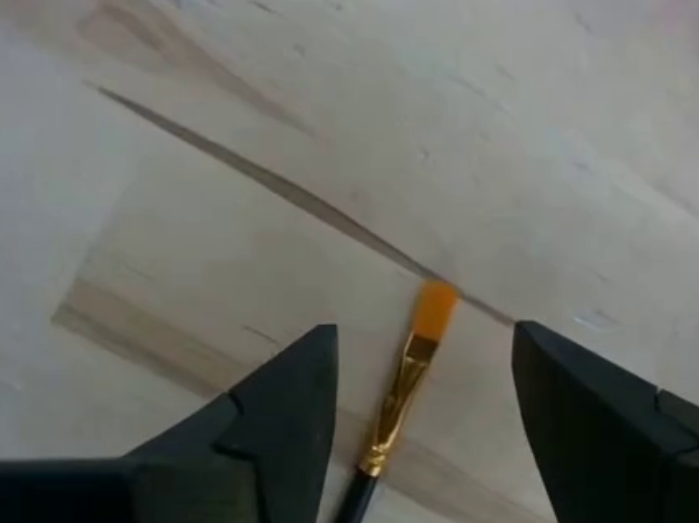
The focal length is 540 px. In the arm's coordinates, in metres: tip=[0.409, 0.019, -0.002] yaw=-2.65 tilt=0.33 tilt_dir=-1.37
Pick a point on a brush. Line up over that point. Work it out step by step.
Brush: pixel (438, 299)
Spot straight below the gripper: (433, 346)
Offset right in the picture: about 0.001 m
Offset up in the picture: about 0.011 m
Picture right, in the arm's axes = (cos(yaw), sin(yaw)) = (cos(-2.65), sin(-2.65)) = (-0.882, -0.472)
Picture up, in the arm's axes = (-sin(yaw), cos(yaw)) = (0.472, -0.882)
Move = offset right * picture right + offset up * picture up = 0.001 * (-0.882, -0.472) + 0.011 * (0.472, -0.882) = (0.004, -0.010) m
New position = tip + move = (0.409, 0.019) + (0.004, -0.010) = (0.413, 0.009) m
Distance to move = sqrt(0.004^2 + (-0.010)^2) = 0.011 m
Lined up before the move (within 0.02 m)? 0.011 < 0.02, so yes
